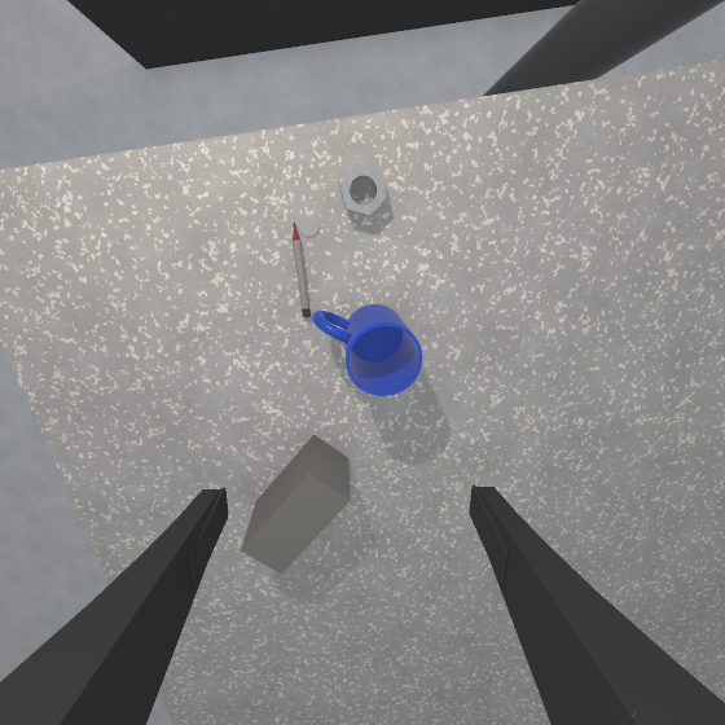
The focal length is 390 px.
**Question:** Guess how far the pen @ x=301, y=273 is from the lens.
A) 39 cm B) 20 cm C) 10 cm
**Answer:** A)

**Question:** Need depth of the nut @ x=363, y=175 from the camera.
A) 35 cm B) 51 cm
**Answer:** A)

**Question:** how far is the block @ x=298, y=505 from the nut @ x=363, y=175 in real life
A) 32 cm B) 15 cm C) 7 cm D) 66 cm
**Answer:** A)

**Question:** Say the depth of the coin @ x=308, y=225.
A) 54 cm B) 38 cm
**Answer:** B)

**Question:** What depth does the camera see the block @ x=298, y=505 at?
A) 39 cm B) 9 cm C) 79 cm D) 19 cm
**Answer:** A)

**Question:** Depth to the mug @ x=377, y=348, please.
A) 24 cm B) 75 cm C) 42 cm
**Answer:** C)

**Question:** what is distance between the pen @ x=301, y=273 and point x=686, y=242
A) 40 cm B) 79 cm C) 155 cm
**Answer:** A)

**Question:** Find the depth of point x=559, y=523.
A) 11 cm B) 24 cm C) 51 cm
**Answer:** C)

